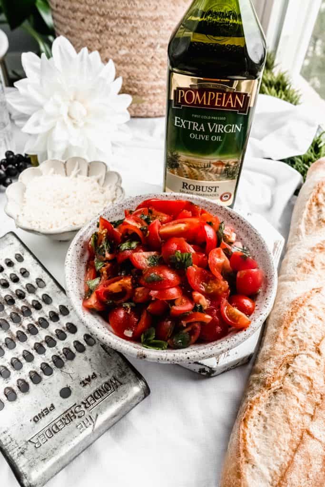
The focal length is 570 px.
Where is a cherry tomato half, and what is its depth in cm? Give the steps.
Location: (234, 316)
Edge pixels: (221, 305), (247, 327)
Span in the image = sqrt((247 - 221)^2 + (327 - 305)^2) = 34 px
True span ≈ 2.7 cm
Depth = focal length * true span / span in the image = 570 * 2.7 / 34 = 45.3 cm
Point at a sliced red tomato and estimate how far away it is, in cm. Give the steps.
Location: (164, 205)
Edge pixels: (138, 204), (184, 207)
Span in the image = sqrt((184 - 138)^2 + (207 - 204)^2) = 46 px
True span ≈ 4.3 cm
Depth = focal length * true span / span in the image = 570 * 4.3 / 46 = 53.3 cm
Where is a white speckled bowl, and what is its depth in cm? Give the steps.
Location: (194, 349)
Edge pixels: (66, 287), (276, 282)
Span in the image = sqrt((276 - 66)^2 + (287 - 282)^2) = 210 px
True span ≈ 17.2 cm
Depth = focal length * true span / span in the image = 570 * 17.2 / 210 = 46.7 cm
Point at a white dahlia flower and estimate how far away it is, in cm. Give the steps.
Location: (70, 103)
Edge pixels: (22, 53), (111, 152)
Span in the image = sqrt((111 - 22)^2 + (152 - 53)^2) = 133 px
True span ≈ 15.3 cm
Depth = focal length * true span / span in the image = 570 * 15.3 / 133 = 65.6 cm
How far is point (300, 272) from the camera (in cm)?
55.0
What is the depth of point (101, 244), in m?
0.486
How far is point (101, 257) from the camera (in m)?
0.481
